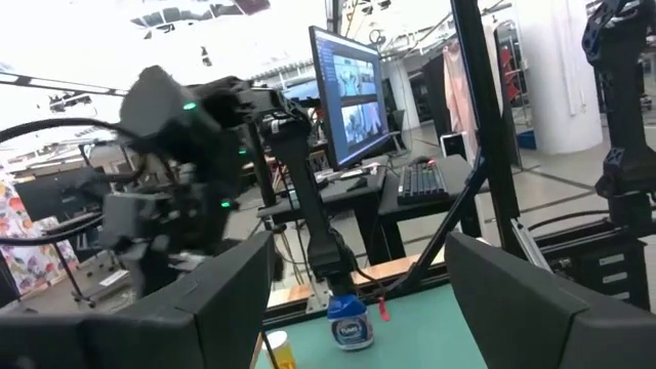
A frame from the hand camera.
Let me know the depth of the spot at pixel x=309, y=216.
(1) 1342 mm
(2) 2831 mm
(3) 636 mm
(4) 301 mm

3

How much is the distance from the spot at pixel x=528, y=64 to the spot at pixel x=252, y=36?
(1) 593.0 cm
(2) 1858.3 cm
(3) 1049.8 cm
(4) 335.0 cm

4

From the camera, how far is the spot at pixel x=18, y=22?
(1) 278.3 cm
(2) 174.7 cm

1

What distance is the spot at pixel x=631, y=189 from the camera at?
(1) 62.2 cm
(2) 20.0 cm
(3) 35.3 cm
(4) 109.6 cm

1

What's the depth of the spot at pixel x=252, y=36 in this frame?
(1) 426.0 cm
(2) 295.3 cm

1

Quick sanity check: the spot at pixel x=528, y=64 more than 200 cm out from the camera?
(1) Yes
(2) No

1

